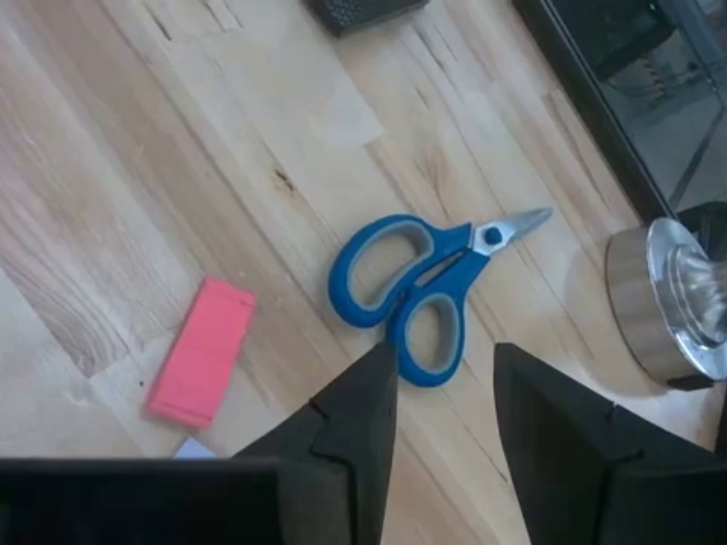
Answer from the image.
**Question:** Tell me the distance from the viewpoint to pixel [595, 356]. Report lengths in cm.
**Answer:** 30.3 cm.

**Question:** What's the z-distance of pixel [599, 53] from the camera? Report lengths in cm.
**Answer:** 244.4 cm.

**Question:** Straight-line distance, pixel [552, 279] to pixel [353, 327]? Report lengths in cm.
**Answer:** 15.7 cm.

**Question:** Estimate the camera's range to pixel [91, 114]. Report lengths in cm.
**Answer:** 17.5 cm.

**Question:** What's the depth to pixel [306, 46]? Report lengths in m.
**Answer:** 0.245 m.

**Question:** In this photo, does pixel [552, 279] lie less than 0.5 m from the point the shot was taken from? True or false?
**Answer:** True.

